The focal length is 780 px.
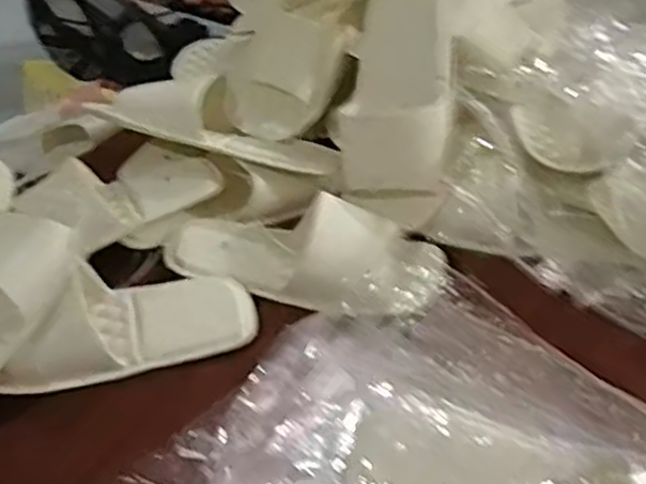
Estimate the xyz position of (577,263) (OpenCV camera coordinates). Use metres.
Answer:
(0.207, 0.018, 0.680)

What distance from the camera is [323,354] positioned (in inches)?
21.77

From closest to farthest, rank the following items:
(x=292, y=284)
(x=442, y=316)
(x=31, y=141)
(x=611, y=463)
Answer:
1. (x=611, y=463)
2. (x=442, y=316)
3. (x=292, y=284)
4. (x=31, y=141)

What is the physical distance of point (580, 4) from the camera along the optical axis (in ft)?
3.002

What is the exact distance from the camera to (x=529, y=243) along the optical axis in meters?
0.687

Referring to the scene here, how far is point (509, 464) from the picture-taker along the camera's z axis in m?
0.490

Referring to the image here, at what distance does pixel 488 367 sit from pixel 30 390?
331 millimetres

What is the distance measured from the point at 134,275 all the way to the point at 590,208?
391 mm

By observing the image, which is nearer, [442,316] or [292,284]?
[442,316]

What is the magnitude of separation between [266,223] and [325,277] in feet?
0.413

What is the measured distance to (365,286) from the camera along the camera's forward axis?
594 mm

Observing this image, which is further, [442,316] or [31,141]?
[31,141]

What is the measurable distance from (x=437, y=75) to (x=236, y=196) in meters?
0.213

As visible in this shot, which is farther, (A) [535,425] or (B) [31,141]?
(B) [31,141]

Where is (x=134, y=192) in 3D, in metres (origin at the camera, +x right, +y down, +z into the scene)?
(-0.178, -0.047, 0.724)

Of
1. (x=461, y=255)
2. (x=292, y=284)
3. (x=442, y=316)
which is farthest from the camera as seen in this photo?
(x=461, y=255)

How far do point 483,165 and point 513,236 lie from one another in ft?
0.249

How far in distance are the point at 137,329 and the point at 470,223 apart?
301 mm

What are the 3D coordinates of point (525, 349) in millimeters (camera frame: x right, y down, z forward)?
(140, 76, 571)

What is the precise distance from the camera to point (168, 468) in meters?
0.495

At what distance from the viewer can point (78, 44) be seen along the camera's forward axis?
3.366ft

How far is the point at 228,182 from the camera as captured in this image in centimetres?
73.3

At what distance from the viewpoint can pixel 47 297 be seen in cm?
57.0
